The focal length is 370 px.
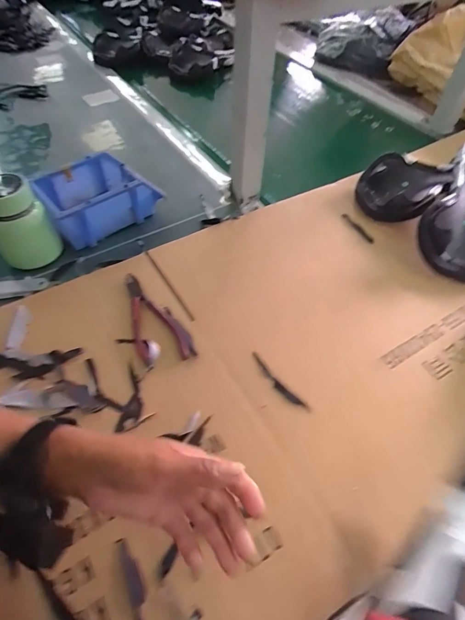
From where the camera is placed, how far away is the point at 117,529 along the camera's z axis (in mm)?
344

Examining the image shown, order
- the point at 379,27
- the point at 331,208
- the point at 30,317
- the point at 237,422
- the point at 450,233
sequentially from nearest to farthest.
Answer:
the point at 237,422 < the point at 30,317 < the point at 450,233 < the point at 331,208 < the point at 379,27

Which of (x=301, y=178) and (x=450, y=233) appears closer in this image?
(x=450, y=233)

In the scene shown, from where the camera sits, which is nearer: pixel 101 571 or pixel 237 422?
pixel 101 571

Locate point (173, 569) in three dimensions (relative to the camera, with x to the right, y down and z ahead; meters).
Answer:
(-0.052, 0.229, 0.326)

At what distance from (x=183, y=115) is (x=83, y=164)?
2.040ft

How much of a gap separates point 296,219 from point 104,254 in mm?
319

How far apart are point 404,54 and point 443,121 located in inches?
10.04

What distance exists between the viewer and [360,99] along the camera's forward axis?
1.05m

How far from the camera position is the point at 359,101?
3.431 feet

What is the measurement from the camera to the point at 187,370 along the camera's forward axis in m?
0.45

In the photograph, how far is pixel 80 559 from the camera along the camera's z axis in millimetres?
330

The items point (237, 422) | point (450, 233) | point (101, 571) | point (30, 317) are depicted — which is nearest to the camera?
point (101, 571)

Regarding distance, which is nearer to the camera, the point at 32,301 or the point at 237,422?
the point at 237,422

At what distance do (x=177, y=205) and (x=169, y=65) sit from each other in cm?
56.1

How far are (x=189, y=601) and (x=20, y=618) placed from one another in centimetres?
13.8

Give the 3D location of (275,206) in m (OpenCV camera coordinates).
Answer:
(0.075, -0.178, 0.640)

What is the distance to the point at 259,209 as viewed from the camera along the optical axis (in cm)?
63.5

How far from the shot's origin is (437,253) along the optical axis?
0.55 meters

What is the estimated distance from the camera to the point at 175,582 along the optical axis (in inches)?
12.63

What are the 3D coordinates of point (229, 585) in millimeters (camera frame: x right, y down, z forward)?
(-2, 240, 321)

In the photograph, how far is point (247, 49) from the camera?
1.550ft

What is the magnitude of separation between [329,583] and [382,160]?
63.2 centimetres
